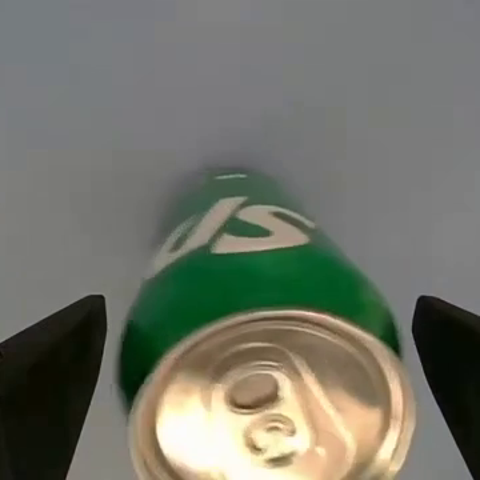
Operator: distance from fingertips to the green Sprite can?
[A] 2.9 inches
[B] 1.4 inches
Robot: [B]
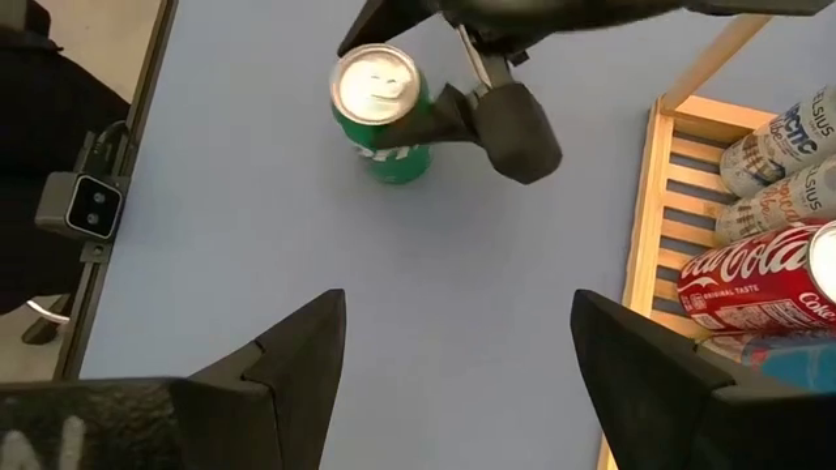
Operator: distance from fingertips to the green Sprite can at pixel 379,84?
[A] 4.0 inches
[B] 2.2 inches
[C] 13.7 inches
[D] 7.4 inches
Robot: [D]
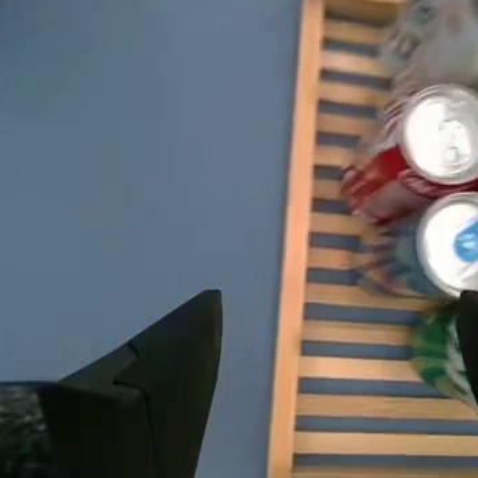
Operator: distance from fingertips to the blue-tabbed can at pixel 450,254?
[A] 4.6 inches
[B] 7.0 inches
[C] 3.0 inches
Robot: [A]
